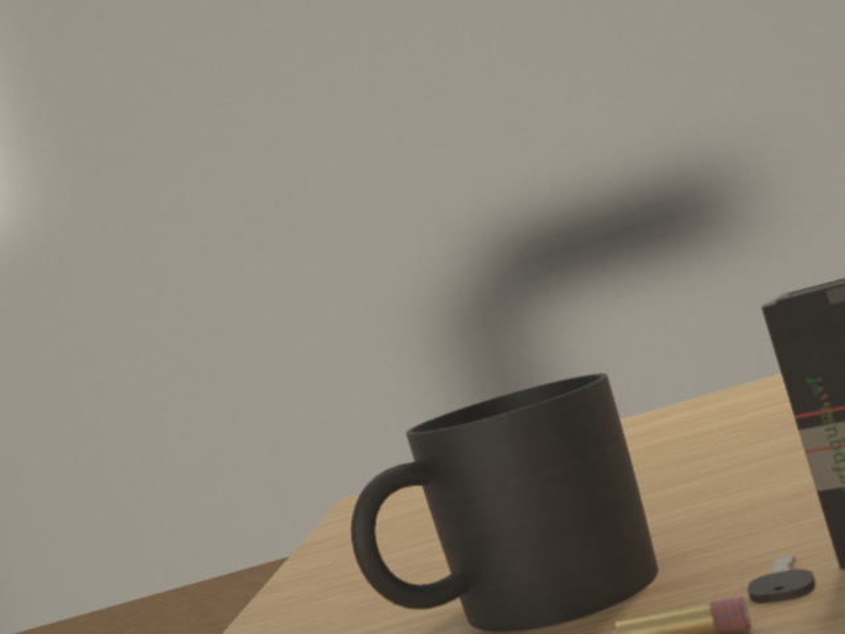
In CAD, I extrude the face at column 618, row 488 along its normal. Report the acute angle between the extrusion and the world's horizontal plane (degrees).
2
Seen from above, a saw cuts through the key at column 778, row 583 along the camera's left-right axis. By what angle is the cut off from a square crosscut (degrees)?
23
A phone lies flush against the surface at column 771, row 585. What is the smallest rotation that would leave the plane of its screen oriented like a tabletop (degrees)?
2
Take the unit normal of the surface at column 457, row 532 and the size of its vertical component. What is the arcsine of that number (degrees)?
2
